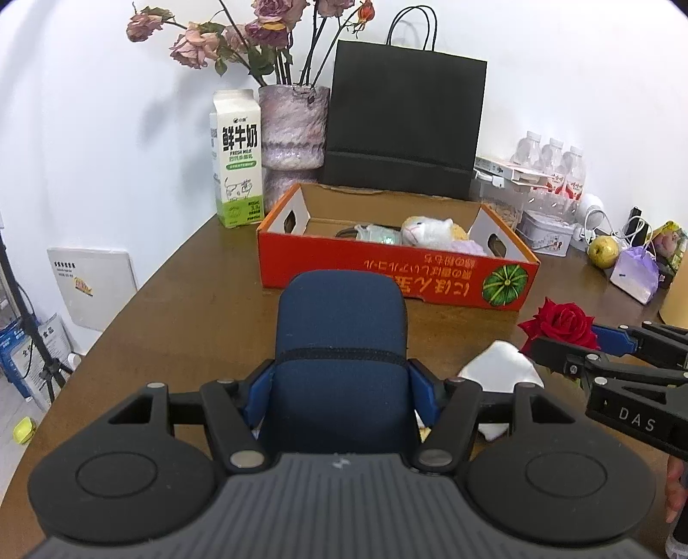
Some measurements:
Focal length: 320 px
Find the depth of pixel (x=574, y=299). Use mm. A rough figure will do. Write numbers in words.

Three hundred ninety-two millimetres.

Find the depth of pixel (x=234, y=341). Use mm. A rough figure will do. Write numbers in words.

Two hundred eighty-six millimetres.

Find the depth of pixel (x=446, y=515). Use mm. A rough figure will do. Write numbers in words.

Forty-two millimetres.

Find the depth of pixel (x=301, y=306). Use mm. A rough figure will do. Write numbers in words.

One hundred fifty-three millimetres.

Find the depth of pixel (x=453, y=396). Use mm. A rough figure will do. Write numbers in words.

Eighty-nine millimetres.

